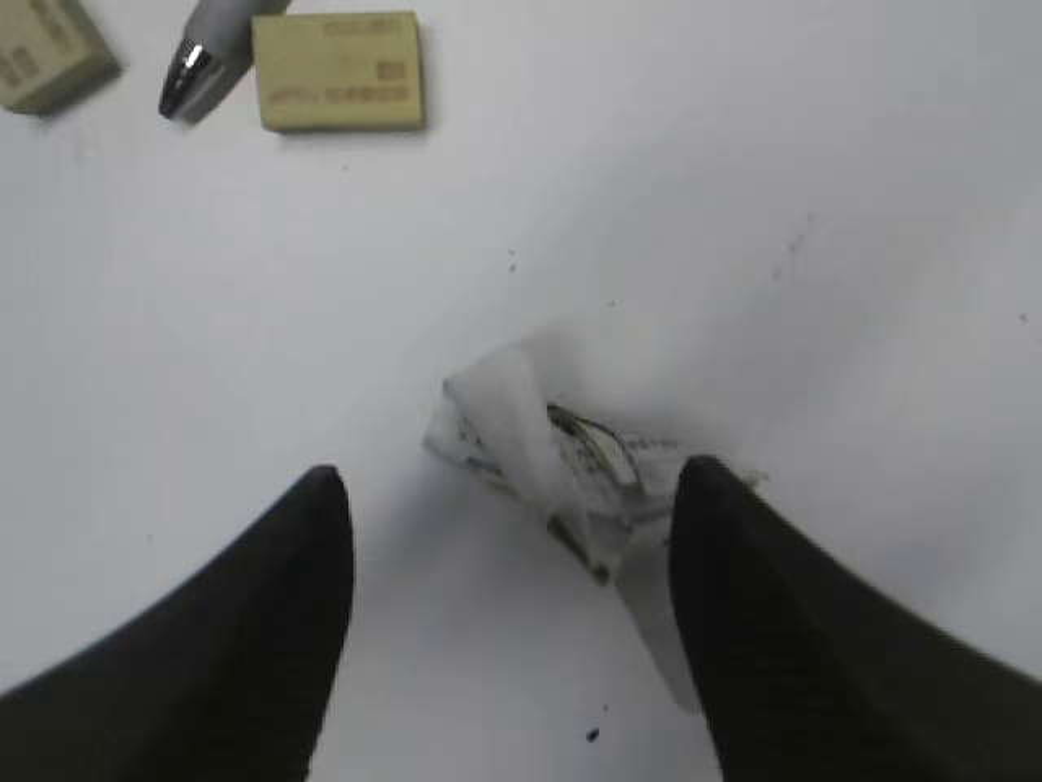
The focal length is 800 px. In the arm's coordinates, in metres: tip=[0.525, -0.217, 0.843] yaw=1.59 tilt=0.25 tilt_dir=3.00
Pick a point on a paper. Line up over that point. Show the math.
Paper: at (562, 456)
Going straight down, the gripper lands at: (506, 466)
Offset right in the image ≈ 0.010 m
Offset up in the image ≈ 0.002 m
Image right, in the arm's axes = (cos(yaw), sin(yaw)) = (cos(1.59), sin(1.59)) = (-0.019, 1.000)
Image up, in the arm's axes = (-sin(yaw), cos(yaw)) = (-1.000, -0.019)
Move = offset right · image right + offset up · image up = 0.010 · (-0.019, 1.000) + 0.002 · (-1.000, -0.019) = (-0.002, 0.010) m
New position = tip + move = (0.525, -0.217) + (-0.002, 0.010) = (0.523, -0.207) m
Length of the move = √((-0.002)² + 0.010²) = 0.010 m
Lined up before the move (within 0.02 m)? 0.010 < 0.02, so yes
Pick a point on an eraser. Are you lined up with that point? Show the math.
Eraser: at (339, 70)
Going straight down, the gripper lands at: (506, 466)
Offset right in the image ≈ -0.031 m
Offset up in the image ≈ 0.074 m
Image right, in the arm's axes = (cos(yaw), sin(yaw)) = (cos(1.59), sin(1.59)) = (-0.019, 1.000)
Image up, in the arm's axes = (-sin(yaw), cos(yaw)) = (-1.000, -0.019)
Move = offset right · image right + offset up · image up = -0.031 · (-0.019, 1.000) + 0.074 · (-1.000, -0.019) = (-0.073, -0.032) m
New position = tip + move = (0.525, -0.217) + (-0.073, -0.032) = (0.452, -0.249) m
Length of the move = √((-0.073)² + (-0.032)²) = 0.080 m
Lined up (within 0.02 m)? 0.080 ≥ 0.02, so no
